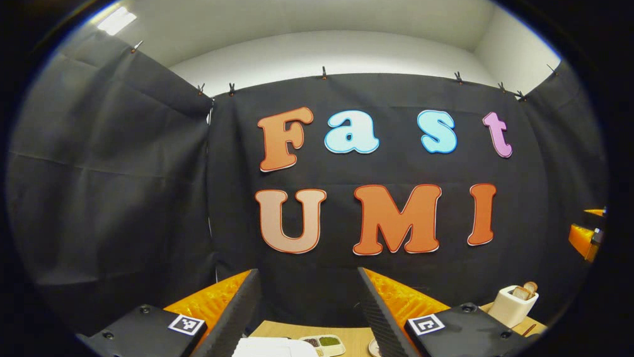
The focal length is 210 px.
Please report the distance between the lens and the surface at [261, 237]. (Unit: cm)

In this image, the depth of the surface at [261, 237] is roughly 86.6 cm.

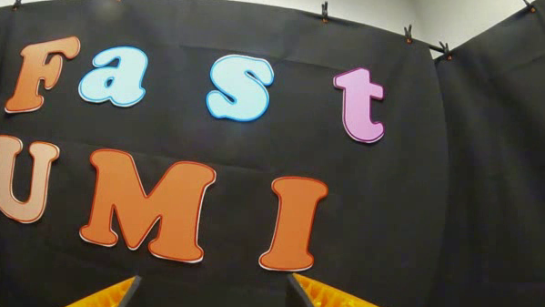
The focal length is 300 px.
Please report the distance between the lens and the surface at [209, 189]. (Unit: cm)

In this image, the depth of the surface at [209, 189] is roughly 74.2 cm.

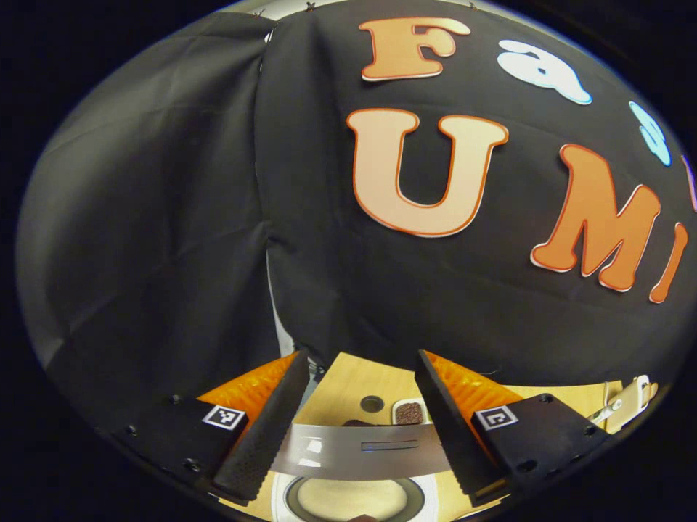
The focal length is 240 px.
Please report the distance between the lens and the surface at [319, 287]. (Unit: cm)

In this image, the depth of the surface at [319, 287] is roughly 76.2 cm.

